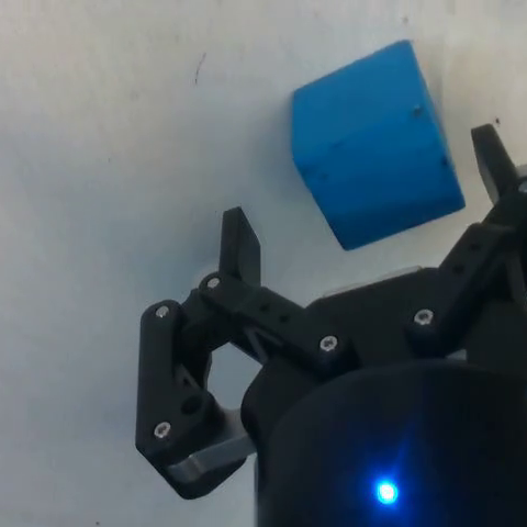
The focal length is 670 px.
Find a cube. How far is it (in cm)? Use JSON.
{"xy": [376, 145], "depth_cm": 23.0}
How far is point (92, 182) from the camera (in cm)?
30.5
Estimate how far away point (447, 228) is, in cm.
31.9
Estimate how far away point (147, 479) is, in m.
0.477
